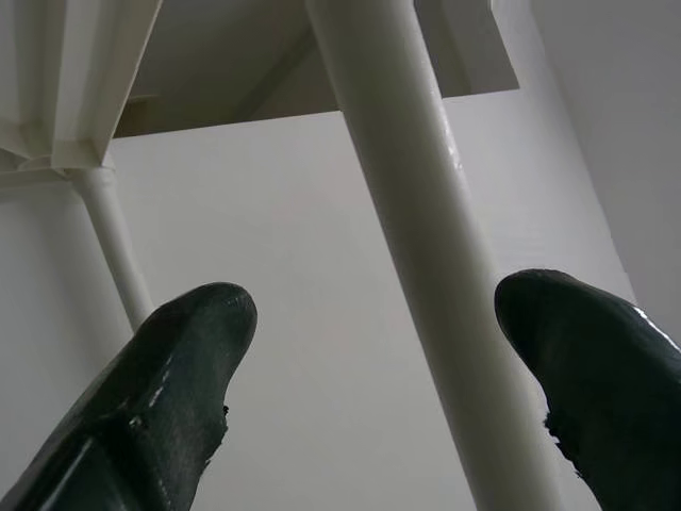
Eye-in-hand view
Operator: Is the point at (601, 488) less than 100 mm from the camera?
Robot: yes
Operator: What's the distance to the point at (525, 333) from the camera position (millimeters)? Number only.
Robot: 90
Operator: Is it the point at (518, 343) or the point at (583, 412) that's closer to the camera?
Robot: point at (583, 412)
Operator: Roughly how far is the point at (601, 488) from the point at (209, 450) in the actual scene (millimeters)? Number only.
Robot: 66
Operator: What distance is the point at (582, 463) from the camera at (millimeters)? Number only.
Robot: 72
